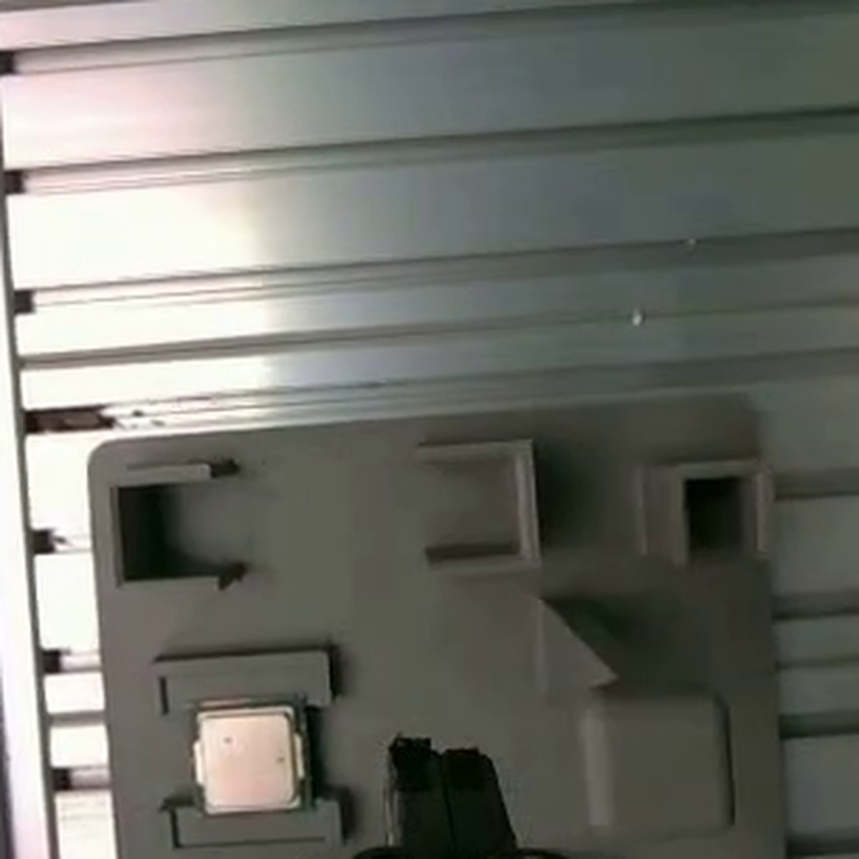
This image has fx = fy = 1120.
<question>Width of the cpu greater than 6 cm?</question>
<answer>No.</answer>
<question>Depth to the grey fixture plate, please.</question>
<answer>Approx. 36.1 cm.</answer>
